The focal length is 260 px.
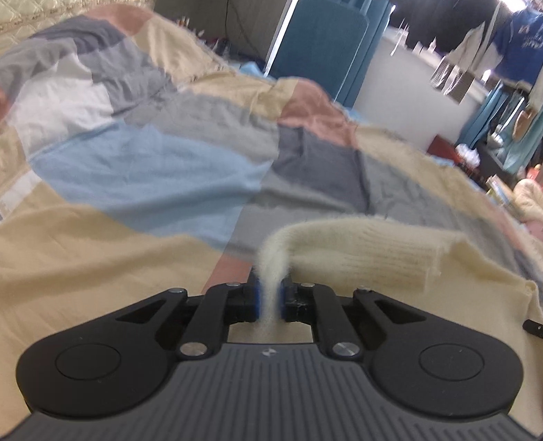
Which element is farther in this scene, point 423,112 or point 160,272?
point 423,112

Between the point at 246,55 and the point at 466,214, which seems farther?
the point at 246,55

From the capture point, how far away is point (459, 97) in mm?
1178

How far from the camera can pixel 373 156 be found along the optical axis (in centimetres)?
45.4

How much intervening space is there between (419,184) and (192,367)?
1.724 feet

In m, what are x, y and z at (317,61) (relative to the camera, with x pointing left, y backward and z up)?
(-0.214, -1.037, 0.738)

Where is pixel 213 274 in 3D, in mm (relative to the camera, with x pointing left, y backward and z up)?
(44, -191, -41)

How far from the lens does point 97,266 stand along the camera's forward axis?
0.153m

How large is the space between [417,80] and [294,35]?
1.243 meters

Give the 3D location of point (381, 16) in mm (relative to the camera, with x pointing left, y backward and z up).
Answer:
(-775, -1278, 1421)

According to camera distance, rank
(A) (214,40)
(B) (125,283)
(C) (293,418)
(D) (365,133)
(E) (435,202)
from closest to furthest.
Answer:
(C) (293,418)
(B) (125,283)
(E) (435,202)
(D) (365,133)
(A) (214,40)

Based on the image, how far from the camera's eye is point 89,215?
0.593 feet

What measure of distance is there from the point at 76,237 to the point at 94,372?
0.168 metres

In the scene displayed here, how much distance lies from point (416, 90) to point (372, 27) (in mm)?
633

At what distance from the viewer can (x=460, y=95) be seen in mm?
1166

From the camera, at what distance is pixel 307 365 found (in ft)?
0.181

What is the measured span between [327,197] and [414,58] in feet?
6.442

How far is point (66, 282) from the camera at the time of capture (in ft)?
0.441

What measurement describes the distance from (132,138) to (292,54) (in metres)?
1.053

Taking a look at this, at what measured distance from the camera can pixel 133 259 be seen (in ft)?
0.567

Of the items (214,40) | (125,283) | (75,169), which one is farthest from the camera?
(214,40)

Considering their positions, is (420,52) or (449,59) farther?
(420,52)

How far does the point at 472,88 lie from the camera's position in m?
1.433
